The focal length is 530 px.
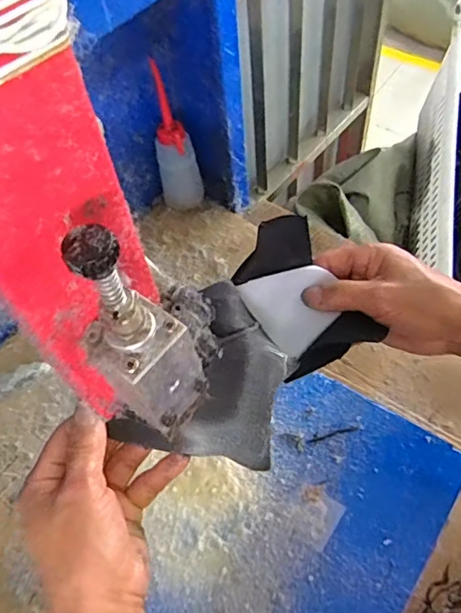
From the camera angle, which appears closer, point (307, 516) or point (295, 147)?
point (307, 516)

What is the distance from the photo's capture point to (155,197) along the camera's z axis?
69.8 centimetres

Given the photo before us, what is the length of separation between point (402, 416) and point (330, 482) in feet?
0.333

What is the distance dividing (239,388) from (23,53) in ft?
0.856

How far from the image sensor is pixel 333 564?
451mm

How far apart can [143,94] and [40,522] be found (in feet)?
1.570

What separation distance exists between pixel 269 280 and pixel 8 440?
328 mm

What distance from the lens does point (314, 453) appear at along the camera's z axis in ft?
1.659

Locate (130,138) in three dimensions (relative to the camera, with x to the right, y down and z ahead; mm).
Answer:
(-116, -196, 626)

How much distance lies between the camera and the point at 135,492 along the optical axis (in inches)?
13.66

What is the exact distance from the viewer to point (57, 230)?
191 millimetres

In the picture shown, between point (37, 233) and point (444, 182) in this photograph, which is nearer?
point (37, 233)

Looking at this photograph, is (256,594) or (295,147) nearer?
(256,594)

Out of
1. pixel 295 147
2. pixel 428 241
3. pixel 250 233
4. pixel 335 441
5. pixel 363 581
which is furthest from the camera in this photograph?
pixel 295 147

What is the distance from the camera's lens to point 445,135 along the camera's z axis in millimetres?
790

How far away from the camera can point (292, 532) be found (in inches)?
18.52

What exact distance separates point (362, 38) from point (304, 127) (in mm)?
195

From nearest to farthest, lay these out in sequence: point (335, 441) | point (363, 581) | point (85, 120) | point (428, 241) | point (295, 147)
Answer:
1. point (85, 120)
2. point (363, 581)
3. point (335, 441)
4. point (428, 241)
5. point (295, 147)

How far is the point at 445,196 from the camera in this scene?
725 millimetres

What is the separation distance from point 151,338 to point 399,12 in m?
2.050

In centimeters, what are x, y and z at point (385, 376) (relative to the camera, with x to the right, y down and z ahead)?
(16.2, 7.3, 55.1)

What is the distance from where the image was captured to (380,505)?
1.558 ft

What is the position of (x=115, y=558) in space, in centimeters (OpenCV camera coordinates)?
(-6.3, 13.9, 28.8)
